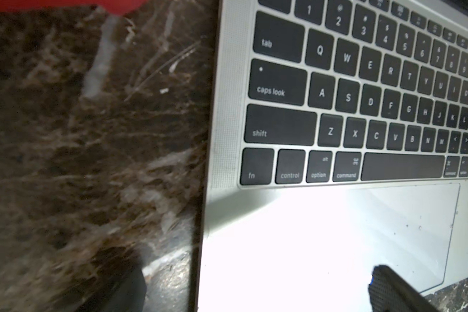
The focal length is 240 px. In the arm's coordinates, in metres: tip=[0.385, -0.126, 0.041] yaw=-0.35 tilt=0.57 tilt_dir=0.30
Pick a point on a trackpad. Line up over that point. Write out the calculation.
Trackpad: pixel (409, 224)
Spot straight below the gripper: (232, 245)
Error right in the image ≈ 0.139 m
Error up in the image ≈ -0.019 m (measured parallel to the ground, though from here the point appears above the landing spot)
Image right, in the arm's axes = (cos(yaw), sin(yaw)) = (cos(-0.35), sin(-0.35)) = (0.939, -0.343)
Image up, in the arm's axes = (-sin(yaw), cos(yaw)) = (0.343, 0.939)
Move = error right × image right + error up × image up = 0.139 × (0.939, -0.343) + (-0.019) × (0.343, 0.939) = (0.124, -0.066) m
Target = tip + move = (0.385, -0.126) + (0.124, -0.066) = (0.509, -0.192) m
Distance to move = √(0.124² + (-0.066)²) = 0.140 m
Already lined up (within 0.02 m)? 0.140 ≥ 0.02, so no
